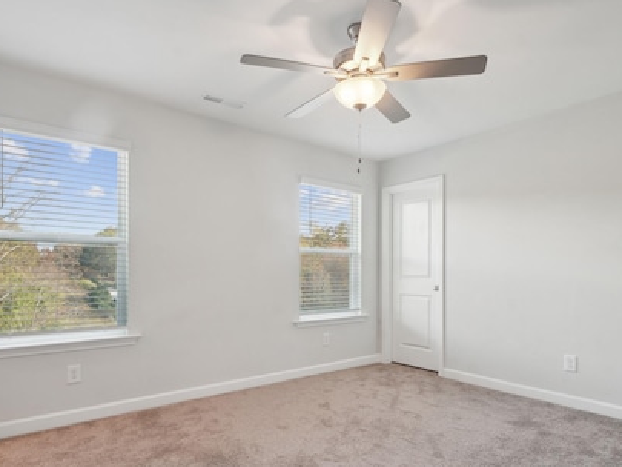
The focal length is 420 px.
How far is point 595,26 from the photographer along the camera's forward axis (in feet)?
7.52

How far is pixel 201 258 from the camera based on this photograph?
3.55m

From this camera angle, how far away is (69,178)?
3030 mm

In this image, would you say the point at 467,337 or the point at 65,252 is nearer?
the point at 65,252

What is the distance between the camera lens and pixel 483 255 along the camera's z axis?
12.7ft

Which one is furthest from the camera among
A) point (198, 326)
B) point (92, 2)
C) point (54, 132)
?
point (198, 326)

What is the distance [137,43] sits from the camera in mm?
2565

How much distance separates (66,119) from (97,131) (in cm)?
20

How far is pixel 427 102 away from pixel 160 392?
3.05 metres

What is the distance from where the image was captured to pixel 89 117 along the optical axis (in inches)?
122

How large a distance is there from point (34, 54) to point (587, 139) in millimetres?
3875

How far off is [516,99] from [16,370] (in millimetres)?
3971

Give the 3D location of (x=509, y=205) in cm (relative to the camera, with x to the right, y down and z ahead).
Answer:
(177, -24, 371)

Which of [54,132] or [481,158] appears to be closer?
[54,132]

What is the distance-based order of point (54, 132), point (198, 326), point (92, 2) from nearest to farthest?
point (92, 2) < point (54, 132) < point (198, 326)

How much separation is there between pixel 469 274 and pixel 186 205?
2654mm

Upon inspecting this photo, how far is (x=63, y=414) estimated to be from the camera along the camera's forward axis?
2827mm

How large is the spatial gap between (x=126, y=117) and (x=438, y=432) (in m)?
3.18

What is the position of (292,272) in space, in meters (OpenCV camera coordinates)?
(-0.17, 0.40, 4.10)

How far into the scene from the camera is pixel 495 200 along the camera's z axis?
3815 millimetres

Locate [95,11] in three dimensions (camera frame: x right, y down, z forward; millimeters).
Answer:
(-1100, -1130, 2282)

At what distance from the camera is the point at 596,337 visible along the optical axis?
10.1 feet

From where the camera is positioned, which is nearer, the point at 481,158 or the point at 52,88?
the point at 52,88
